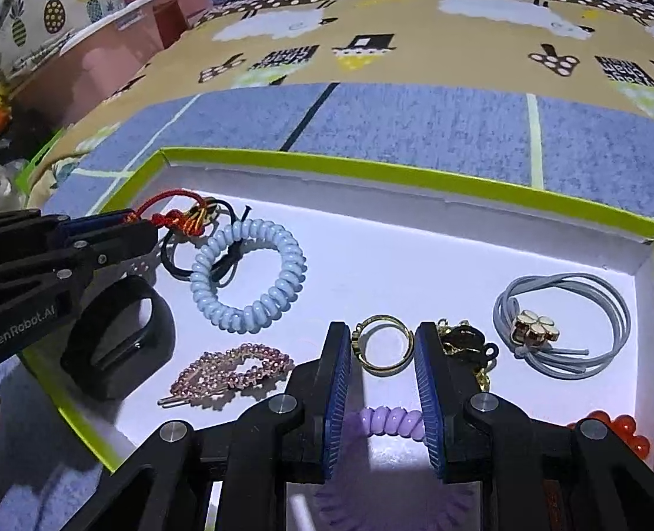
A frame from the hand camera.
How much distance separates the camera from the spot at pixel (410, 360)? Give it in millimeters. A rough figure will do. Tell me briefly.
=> It's 127 mm away.
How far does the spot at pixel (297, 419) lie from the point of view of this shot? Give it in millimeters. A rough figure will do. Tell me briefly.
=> It's 77 mm away.
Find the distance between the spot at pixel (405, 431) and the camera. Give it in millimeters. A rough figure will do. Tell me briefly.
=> Somewhere near 107 mm.
